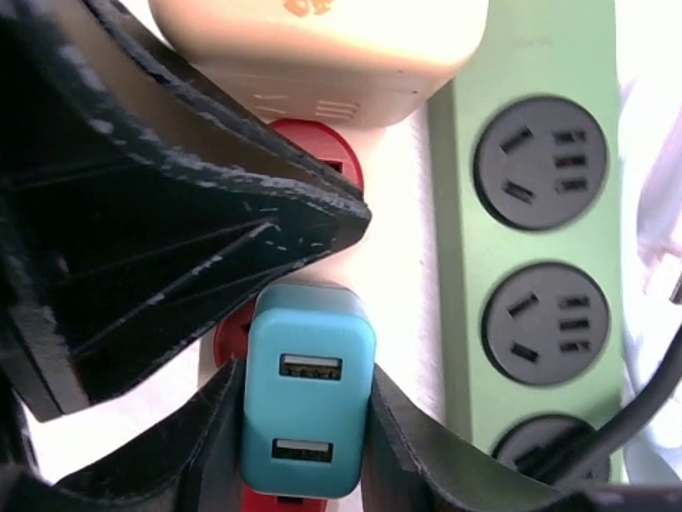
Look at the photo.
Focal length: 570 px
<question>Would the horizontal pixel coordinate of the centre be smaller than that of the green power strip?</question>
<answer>Yes.</answer>
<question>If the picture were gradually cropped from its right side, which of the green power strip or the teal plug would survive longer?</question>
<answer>The teal plug.</answer>
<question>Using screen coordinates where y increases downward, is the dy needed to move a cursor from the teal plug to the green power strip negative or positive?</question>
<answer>Negative.</answer>
